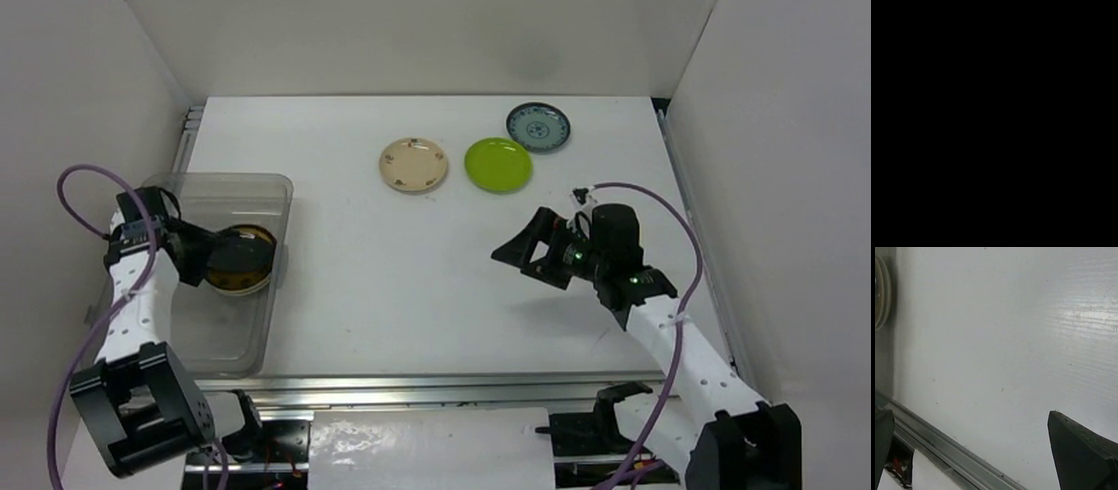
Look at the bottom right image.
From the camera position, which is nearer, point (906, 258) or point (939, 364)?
point (939, 364)

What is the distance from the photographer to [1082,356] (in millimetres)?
260

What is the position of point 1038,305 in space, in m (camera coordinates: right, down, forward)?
(0.044, -0.066, 0.292)

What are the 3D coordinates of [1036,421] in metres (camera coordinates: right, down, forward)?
(0.044, 0.059, 0.303)

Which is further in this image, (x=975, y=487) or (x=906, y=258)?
(x=906, y=258)

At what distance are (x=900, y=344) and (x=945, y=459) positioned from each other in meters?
0.24

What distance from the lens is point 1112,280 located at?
237mm

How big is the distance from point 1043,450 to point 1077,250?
8.03 inches

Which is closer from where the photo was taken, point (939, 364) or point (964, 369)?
point (964, 369)

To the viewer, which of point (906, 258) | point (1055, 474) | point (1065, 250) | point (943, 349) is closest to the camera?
point (1065, 250)

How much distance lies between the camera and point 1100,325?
246mm

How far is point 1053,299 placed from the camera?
27.9 cm

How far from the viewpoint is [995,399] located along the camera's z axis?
35.0cm

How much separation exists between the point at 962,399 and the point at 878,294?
10.94 inches

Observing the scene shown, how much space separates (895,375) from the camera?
57.1 cm

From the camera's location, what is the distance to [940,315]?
0.43m

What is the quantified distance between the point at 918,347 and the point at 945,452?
7.63 inches

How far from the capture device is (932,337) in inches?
17.81

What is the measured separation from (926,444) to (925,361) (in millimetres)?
159

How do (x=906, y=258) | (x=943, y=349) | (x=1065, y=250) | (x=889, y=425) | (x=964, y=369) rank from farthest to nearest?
(x=906, y=258) > (x=943, y=349) > (x=964, y=369) > (x=1065, y=250) > (x=889, y=425)

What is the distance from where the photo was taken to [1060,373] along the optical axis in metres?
0.28

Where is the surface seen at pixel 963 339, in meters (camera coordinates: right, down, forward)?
(-0.047, -0.040, 0.389)

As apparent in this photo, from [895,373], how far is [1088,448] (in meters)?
0.54
